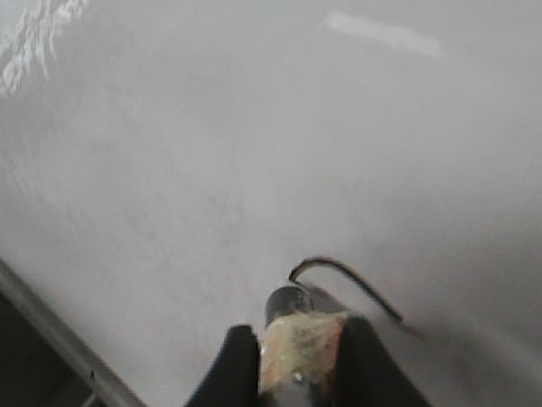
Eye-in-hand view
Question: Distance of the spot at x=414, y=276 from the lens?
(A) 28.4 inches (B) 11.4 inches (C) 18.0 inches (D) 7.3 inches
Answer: D

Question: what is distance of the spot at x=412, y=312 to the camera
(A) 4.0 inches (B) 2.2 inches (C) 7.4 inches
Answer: C

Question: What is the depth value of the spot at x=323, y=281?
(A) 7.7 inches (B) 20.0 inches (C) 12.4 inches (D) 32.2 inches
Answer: A

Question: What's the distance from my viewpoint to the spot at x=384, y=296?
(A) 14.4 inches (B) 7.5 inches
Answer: B

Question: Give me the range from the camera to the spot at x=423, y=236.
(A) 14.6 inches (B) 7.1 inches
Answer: B

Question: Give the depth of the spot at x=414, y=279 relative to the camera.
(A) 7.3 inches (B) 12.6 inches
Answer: A

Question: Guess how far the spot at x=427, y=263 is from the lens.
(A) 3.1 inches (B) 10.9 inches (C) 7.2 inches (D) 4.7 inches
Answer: C

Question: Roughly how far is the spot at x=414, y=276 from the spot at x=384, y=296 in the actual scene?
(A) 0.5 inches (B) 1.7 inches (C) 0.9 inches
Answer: A

